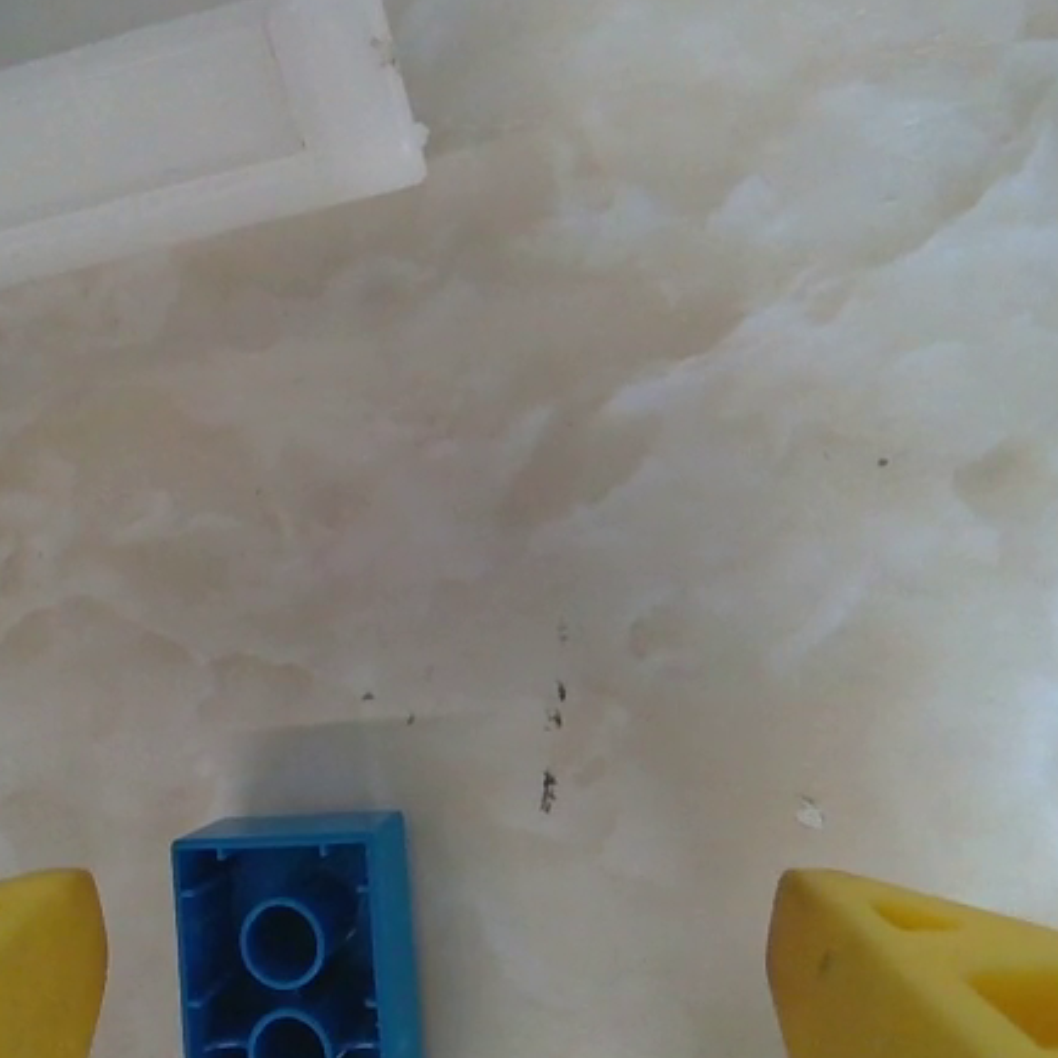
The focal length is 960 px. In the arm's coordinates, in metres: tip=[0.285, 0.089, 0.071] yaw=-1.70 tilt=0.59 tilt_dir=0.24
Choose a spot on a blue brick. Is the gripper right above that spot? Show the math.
Blue brick: pixel (291, 961)
Going straight down, the gripper lands at: (527, 810)
Offset right in the image ~ -0.034 m
Offset up in the image ~ -0.021 m
Image right, in the arm's axes = (cos(yaw), sin(yaw)) = (cos(-1.70), sin(-1.70)) = (-0.129, -0.992)
Image up, in the arm's axes = (-sin(yaw), cos(yaw)) = (0.992, -0.129)
Move = offset right * image right + offset up * image up = -0.034 * (-0.129, -0.992) + (-0.021) * (0.992, -0.129) = (-0.016, 0.036) m
Goal = tip + move = (0.285, 0.089) + (-0.016, 0.036) = (0.269, 0.125) m
Distance to move = sqrt((-0.016)**2 + 0.036**2) = 0.039 m
Lined up (within 0.02 m)? 0.039 >= 0.02, so no
